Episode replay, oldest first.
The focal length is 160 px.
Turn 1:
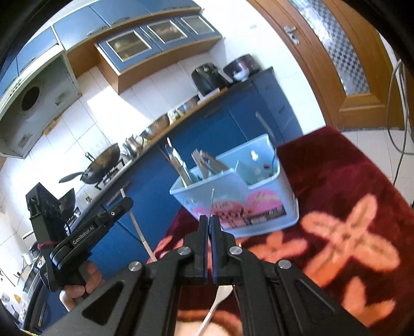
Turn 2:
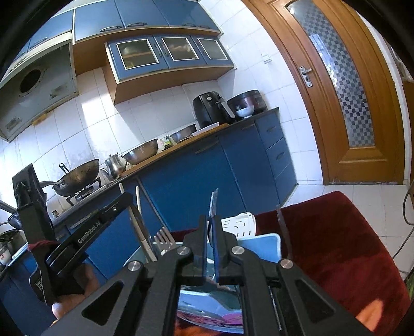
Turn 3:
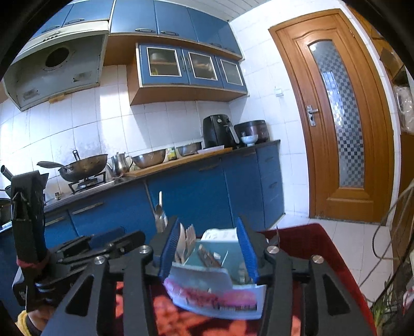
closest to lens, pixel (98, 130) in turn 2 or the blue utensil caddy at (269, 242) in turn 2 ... blue utensil caddy at (269, 242) in turn 2
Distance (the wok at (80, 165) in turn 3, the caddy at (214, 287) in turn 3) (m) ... 0.764
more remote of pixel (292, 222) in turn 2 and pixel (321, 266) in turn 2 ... pixel (292, 222) in turn 2
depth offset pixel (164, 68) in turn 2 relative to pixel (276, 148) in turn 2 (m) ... -0.364
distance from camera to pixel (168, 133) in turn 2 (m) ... 1.221
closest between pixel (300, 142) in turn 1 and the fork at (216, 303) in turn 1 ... fork at (216, 303) in turn 1
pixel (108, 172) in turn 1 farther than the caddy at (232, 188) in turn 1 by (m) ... 0.576
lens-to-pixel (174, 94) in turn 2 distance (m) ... 1.244
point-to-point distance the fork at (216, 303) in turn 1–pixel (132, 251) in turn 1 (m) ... 0.646
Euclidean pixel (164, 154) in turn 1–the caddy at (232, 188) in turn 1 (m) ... 0.580
